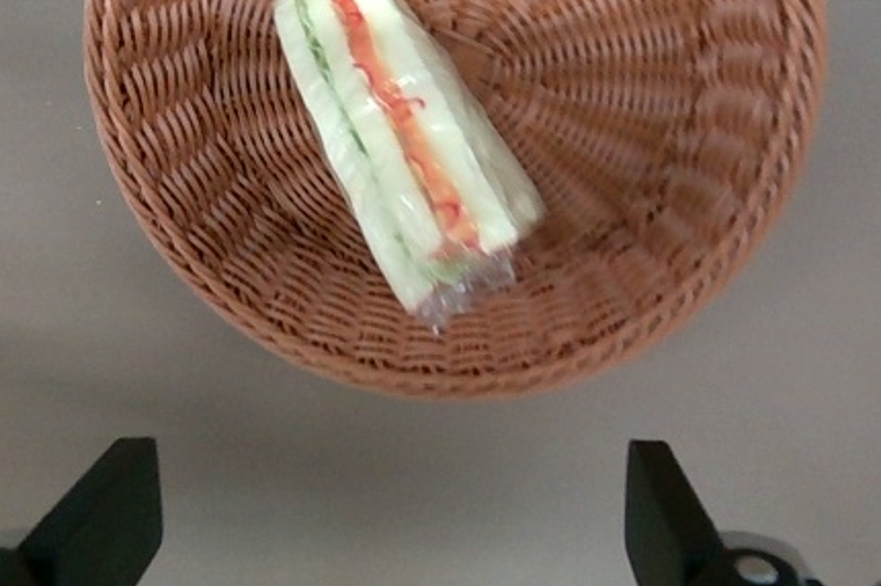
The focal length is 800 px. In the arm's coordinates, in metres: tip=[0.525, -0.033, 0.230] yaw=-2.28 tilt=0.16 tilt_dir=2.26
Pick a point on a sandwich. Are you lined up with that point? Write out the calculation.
Sandwich: at (402, 152)
Spot straight below the gripper: (428, 252)
Error right in the picture ≈ -0.010 m
Error up in the picture ≈ 0.027 m
Picture right, in the arm's axes = (cos(yaw), sin(yaw)) = (cos(-2.28), sin(-2.28)) = (-0.651, -0.759)
Picture up, in the arm's axes = (-sin(yaw), cos(yaw)) = (0.759, -0.651)
Move = error right · picture right + error up · picture up = -0.010 · (-0.651, -0.759) + 0.027 · (0.759, -0.651) = (0.027, -0.010) m
Goal = tip + move = (0.525, -0.033) + (0.027, -0.010) = (0.552, -0.043) m
Length of the move = √(0.027² + (-0.010)²) = 0.029 m
Lined up (within 0.02 m)? 0.029 ≥ 0.02, so no
